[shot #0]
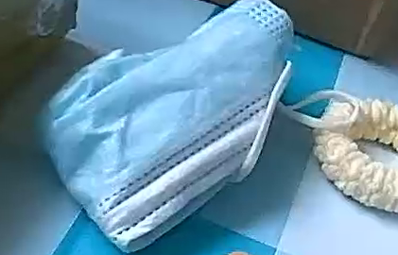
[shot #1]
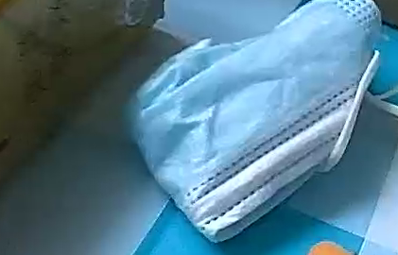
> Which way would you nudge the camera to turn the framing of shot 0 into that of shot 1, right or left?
Left.
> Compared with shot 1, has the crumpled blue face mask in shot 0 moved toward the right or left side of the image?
Left.
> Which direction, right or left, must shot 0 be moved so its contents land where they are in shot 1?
Right.
